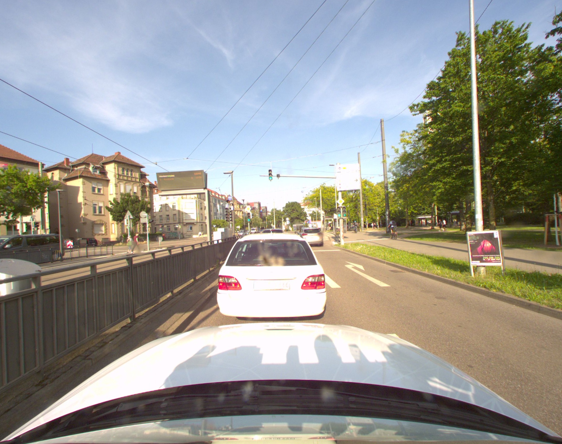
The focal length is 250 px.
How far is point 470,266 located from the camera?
7.62m

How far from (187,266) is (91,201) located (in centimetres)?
5015

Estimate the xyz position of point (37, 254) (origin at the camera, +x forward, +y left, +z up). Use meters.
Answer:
(13.95, 14.33, -1.90)

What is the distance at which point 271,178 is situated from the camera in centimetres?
1912

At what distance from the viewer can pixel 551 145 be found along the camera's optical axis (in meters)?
11.5

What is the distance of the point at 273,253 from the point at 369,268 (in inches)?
272

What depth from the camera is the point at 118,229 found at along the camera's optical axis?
4616 centimetres

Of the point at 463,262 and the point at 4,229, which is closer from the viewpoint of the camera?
the point at 463,262

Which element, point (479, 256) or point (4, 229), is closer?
point (479, 256)

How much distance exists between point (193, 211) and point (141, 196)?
23393 millimetres

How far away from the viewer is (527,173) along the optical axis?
14001 millimetres

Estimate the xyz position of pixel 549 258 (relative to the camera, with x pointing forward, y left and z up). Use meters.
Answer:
(8.24, -8.54, -1.17)

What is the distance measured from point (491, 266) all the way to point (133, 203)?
45888 millimetres

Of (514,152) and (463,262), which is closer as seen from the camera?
(463,262)

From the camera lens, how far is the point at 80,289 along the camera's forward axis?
264cm

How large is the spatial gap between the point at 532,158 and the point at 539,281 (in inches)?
483

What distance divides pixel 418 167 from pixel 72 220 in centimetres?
5491

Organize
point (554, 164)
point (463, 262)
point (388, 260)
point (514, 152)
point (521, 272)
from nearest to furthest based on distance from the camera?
1. point (521, 272)
2. point (463, 262)
3. point (388, 260)
4. point (554, 164)
5. point (514, 152)

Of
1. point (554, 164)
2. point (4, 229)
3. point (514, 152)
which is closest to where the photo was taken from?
point (554, 164)

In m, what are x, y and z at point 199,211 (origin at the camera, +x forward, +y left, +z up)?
(77.18, 25.75, 3.31)

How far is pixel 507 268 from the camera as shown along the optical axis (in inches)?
279

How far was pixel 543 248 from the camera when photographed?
33.9 ft

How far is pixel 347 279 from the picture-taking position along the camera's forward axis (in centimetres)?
749
